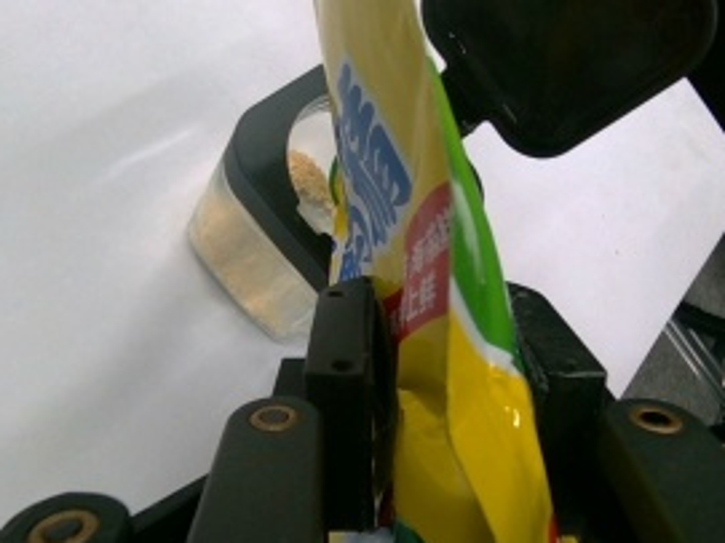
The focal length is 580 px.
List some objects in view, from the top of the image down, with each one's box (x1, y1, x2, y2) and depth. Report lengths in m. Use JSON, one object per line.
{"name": "black plastic part", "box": [423, 0, 717, 158], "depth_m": 0.182}
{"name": "black plastic part", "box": [222, 67, 332, 289], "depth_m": 0.170}
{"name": "clear plastic container", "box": [187, 96, 337, 342], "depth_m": 0.206}
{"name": "black plastic part", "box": [305, 278, 396, 530], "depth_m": 0.094}

